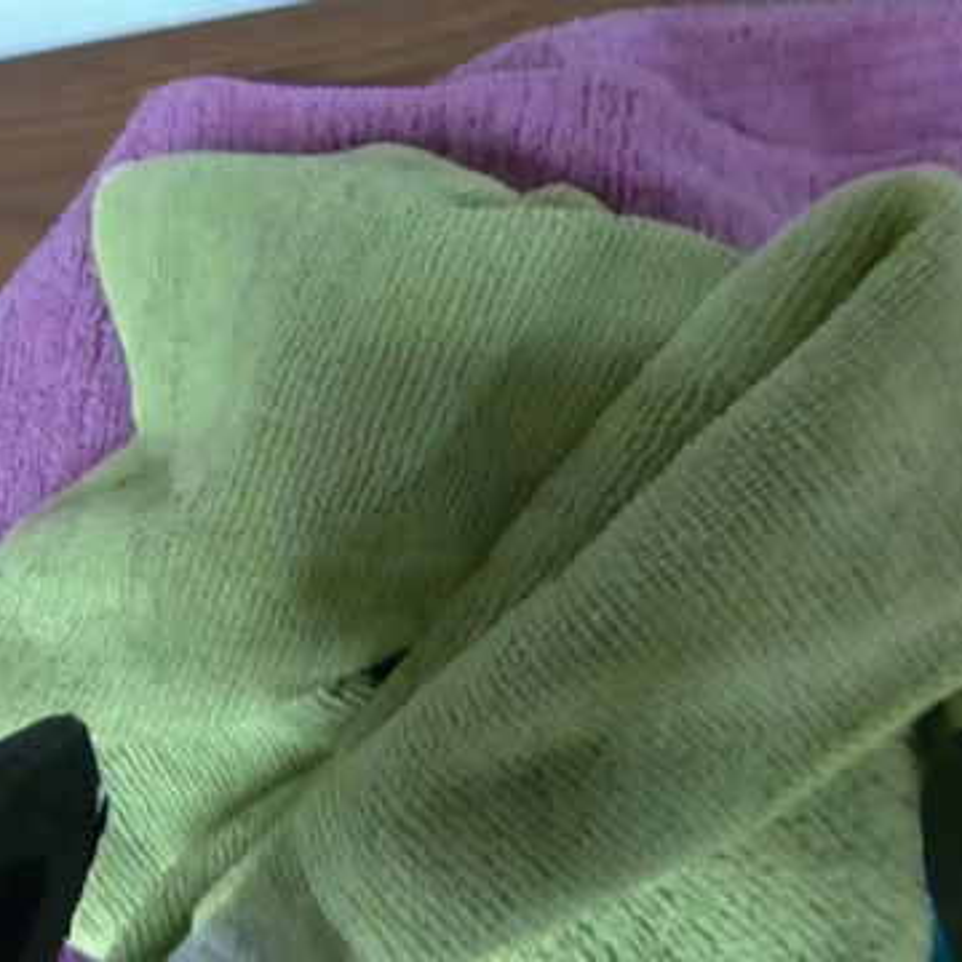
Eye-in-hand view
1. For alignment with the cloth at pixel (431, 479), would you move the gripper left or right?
Left.
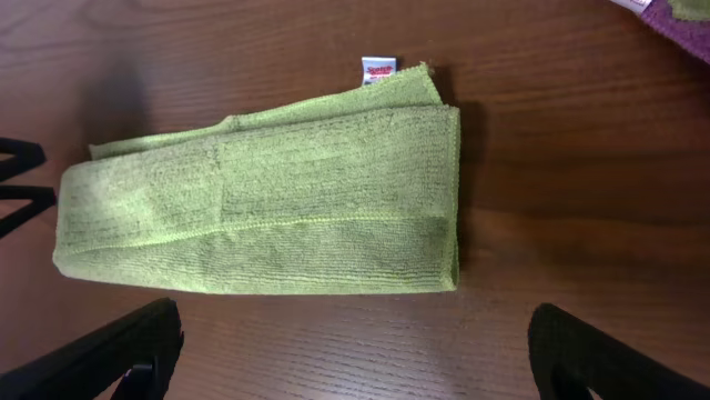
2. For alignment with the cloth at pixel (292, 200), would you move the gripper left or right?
Left.
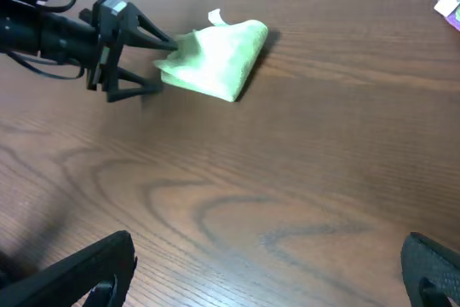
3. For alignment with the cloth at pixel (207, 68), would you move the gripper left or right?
Left.
